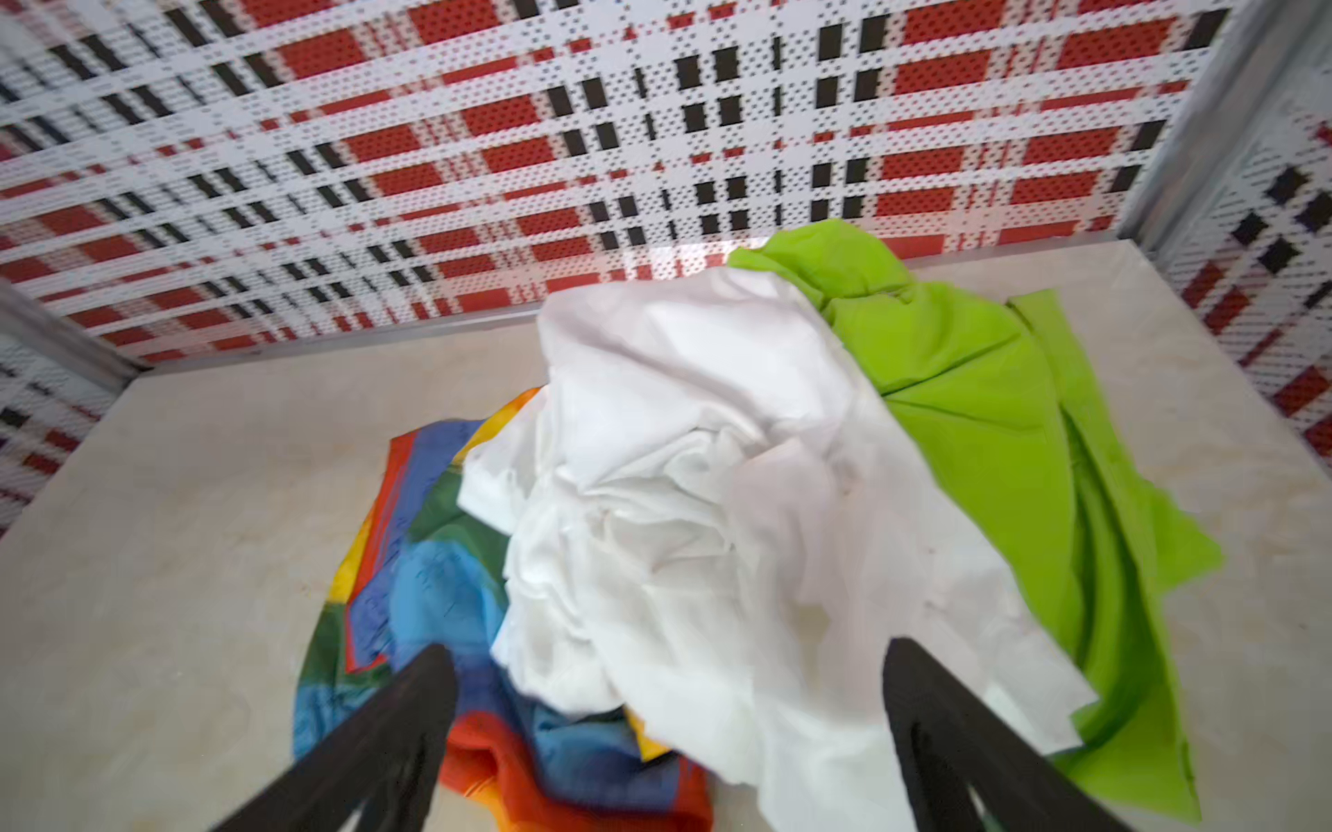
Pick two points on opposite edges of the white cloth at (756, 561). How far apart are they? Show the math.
True size ~ 20.6 cm
Opposite edges: (559, 710), (914, 444)
Size in the image = sqrt((914 - 559)**2 + (710 - 444)**2) = 444 px
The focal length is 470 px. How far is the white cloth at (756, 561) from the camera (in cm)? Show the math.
Distance from the camera = focal length * true size / size in the image = 470 * 20.6 / 444 = 21.8 cm
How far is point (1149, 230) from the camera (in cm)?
41.4
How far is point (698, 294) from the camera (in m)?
0.256
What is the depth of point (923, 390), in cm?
23.6
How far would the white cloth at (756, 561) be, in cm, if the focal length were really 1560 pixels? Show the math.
Distance from the camera = focal length * true size / size in the image = 1560 * 20.6 / 444 = 72.4 cm
